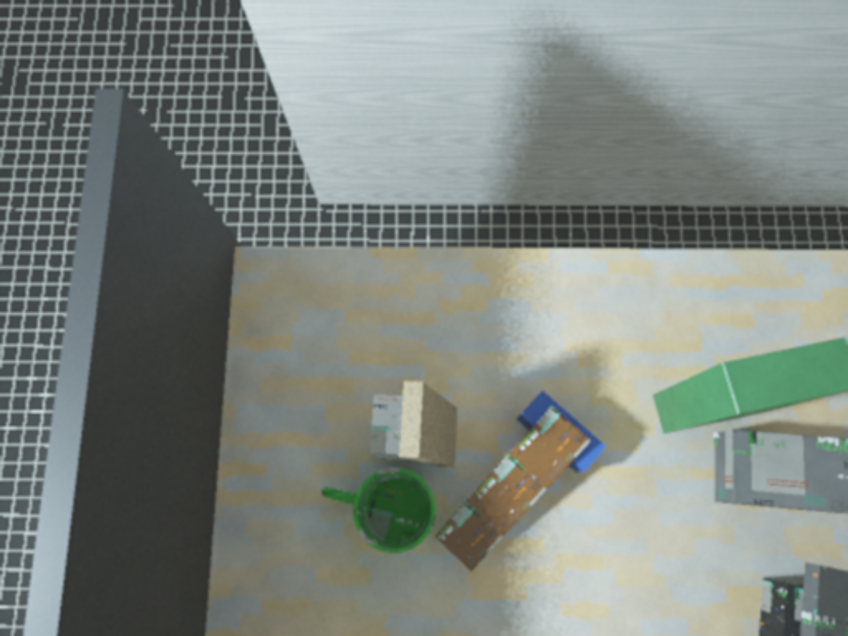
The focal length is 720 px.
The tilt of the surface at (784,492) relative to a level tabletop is 0 degrees.
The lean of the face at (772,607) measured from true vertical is 0 degrees.
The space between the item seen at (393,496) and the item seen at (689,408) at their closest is 10.0 inches.
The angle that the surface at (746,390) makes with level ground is 0 degrees.
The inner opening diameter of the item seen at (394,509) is 2.8 inches.
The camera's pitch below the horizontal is 76 degrees.
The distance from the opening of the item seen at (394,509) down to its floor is 2.5 inches.
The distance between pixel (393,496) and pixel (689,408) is 12.2 inches.
